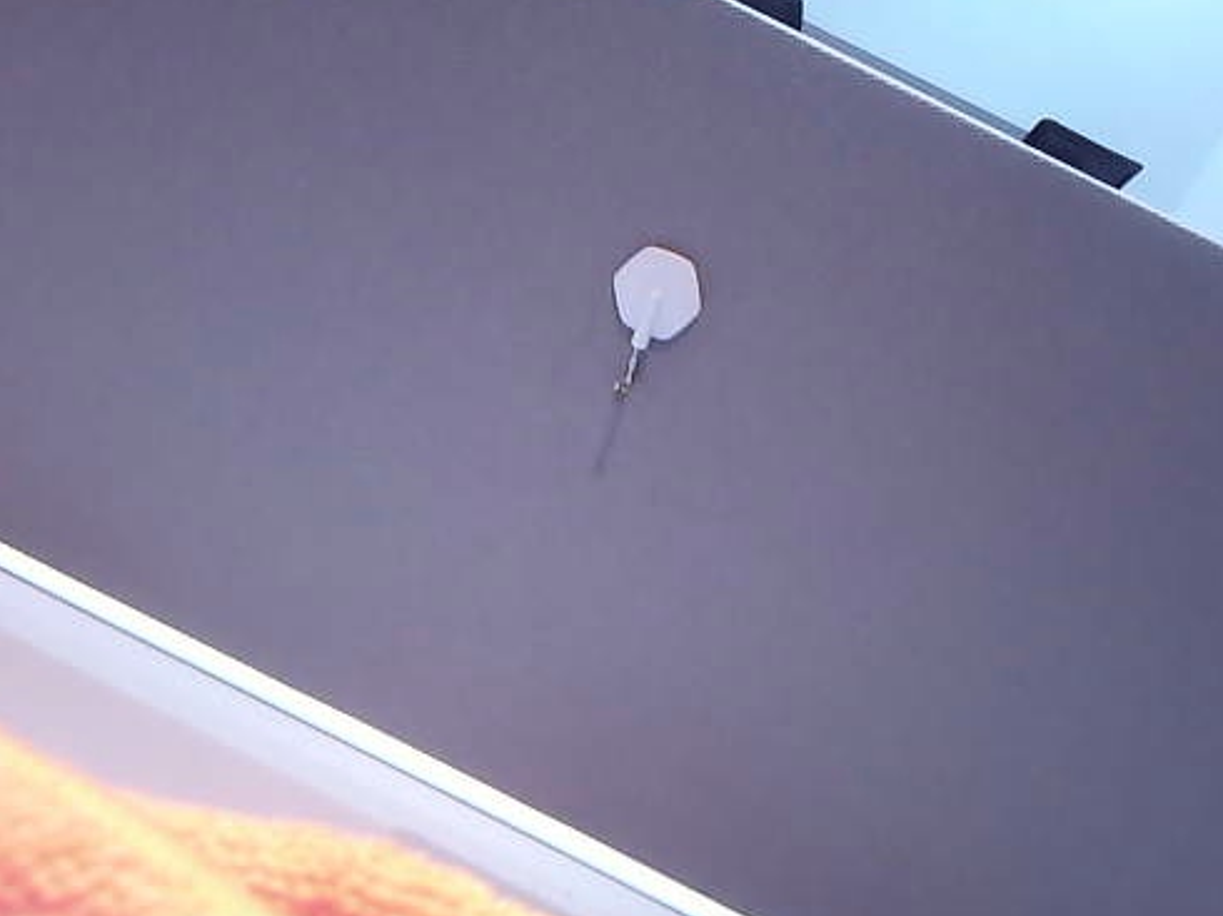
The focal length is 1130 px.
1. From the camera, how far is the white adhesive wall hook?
0.394 meters
